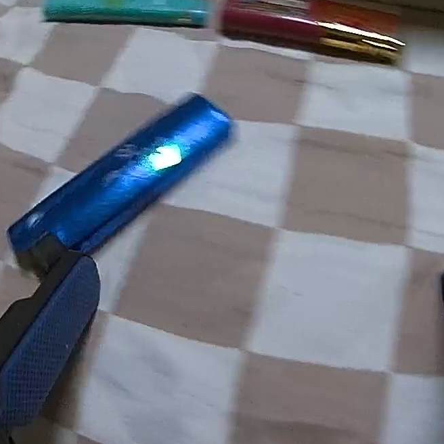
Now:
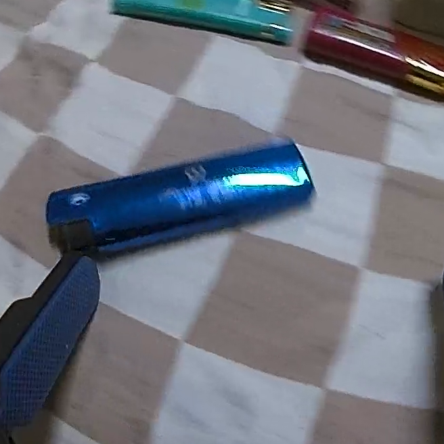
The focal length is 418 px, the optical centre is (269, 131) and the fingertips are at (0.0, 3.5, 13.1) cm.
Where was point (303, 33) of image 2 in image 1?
[219, 13]
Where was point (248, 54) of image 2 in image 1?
[167, 40]
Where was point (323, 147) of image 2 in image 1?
[236, 116]
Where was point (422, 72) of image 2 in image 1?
[337, 33]
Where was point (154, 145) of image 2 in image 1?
[79, 133]
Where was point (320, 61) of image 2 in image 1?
[237, 38]
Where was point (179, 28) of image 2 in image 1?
[105, 25]
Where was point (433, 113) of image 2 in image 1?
[352, 72]
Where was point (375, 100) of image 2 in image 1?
[292, 67]
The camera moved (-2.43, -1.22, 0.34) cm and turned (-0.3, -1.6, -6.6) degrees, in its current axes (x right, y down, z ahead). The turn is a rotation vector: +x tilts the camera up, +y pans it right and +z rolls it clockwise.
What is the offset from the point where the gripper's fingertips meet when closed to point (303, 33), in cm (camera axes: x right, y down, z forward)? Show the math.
Same point in image 1: (219, 13)
Lens distortion: small
Without the rotation = (219, 13) rotated by (0.3, 1.6, 6.6) degrees = (245, 7)
Shift in x = 245 - 303 = -58 px
Pixels from centre = 245 - 269 = -24 px
Depth = (focal length * move right - pixels from centre * move ahead) / shift = (418 * (-2.43) - (-24) * 0.34) / (-58) = (-1015.74 - (-8.16)) / (-58) = -1007.58 / (-58) = 17.4 cm
Right of the camera = (x - centre x) * depth / focal length = (303 - 269) * 17.4 / 418 = 1.4 cm
Down from the camera = (y - centre y) * depth / focal length = (33 - 131) * 17.4 / 418 = -4.1 cm
Offset = (right, down, depth) - fingertips = (1.4, -4.1, 17.4) - (0.0, 3.5, 13.1) = (1.4, -7.6, 4.3) cm
Between the fingers? no
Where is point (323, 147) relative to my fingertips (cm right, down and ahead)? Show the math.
Same point in image 1: (236, 116)
Lens distortion: small
Without the rotation = (236, 116) rotated by (0.3, 1.6, 6.6) degrees = (250, 111)
Shift in x = 250 - 323 = -73 px
Pixels from centre = 250 - 269 = -19 px
Depth = (focal length * move right - pixels from centre * move ahead) / shift = (418 * (-2.43) - (-19) * 0.34) / (-73) = (-1015.74 - (-6.46)) / (-73) = -1009.28 / (-73) = 13.8 cm
Right of the camera = (x - centre x) * depth / focal length = (323 - 269) * 13.8 / 418 = 1.8 cm
Down from the camera = (y - centre y) * depth / focal length = (147 - 131) * 13.8 / 418 = 0.5 cm
Offset = (right, down, depth) - fingertips = (1.8, 0.5, 13.8) - (0.0, 3.5, 13.1) = (1.8, -3.0, 0.7) cm
Between the fingers? no
